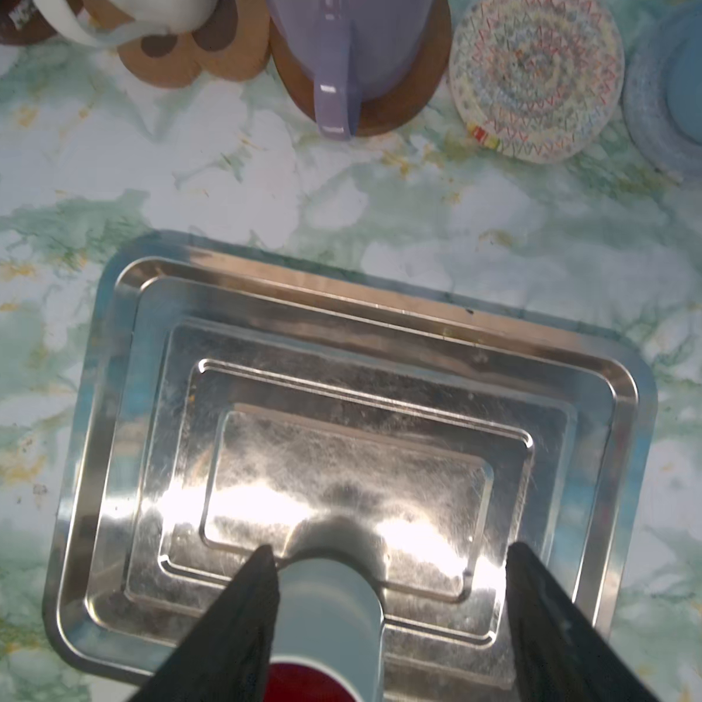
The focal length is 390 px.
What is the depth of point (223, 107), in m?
0.253
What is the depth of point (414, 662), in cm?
25.2
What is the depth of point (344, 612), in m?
0.208
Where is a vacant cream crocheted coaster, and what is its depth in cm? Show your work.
Position in the image: (536, 82)
Endpoints: (447, 81), (622, 81)
Span in pixels = 622 − 447 = 175 px
Real span ≈ 10.8 cm
Distance = focal length × real span / span in pixels = 390 × 10.8 / 175 = 24.1 cm
